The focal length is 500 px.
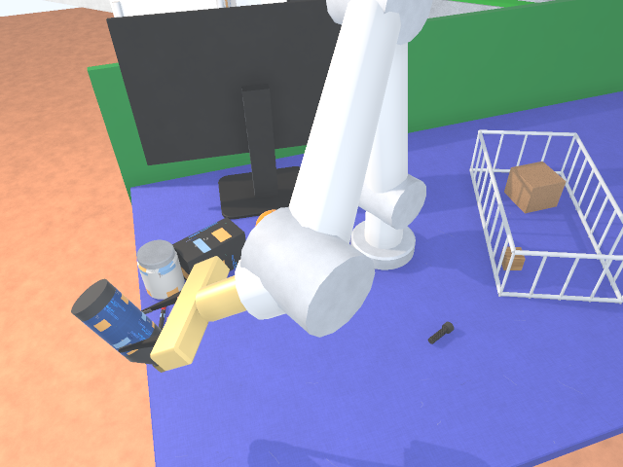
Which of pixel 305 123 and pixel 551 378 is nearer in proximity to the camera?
pixel 551 378

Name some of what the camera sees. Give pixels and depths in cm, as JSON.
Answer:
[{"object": "jar", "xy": [160, 269], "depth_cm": 92.0}, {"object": "monitor", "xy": [228, 89], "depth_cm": 103.2}, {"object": "box", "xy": [534, 187], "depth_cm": 109.4}, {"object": "bolt", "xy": [441, 332], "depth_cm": 88.0}]

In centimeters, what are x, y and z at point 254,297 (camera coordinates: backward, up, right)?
(-54.2, -6.9, -6.1)

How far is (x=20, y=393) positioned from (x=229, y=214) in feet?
3.24

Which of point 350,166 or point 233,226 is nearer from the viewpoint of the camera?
point 350,166

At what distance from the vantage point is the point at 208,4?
1955mm

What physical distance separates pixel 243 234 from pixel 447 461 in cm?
53.7

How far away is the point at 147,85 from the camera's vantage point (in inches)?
39.04

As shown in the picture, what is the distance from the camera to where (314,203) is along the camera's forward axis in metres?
0.54

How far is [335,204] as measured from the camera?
1.783ft

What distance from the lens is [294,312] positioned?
0.51 meters

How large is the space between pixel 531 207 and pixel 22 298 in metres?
1.75

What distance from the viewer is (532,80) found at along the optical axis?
1.44 m

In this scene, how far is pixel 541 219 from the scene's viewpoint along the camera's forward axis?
112.4cm

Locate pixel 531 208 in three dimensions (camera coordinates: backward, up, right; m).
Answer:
(-1.134, 0.056, 0.494)

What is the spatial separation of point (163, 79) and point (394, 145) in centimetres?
48.2

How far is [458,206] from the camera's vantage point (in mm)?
1165

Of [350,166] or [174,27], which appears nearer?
[350,166]
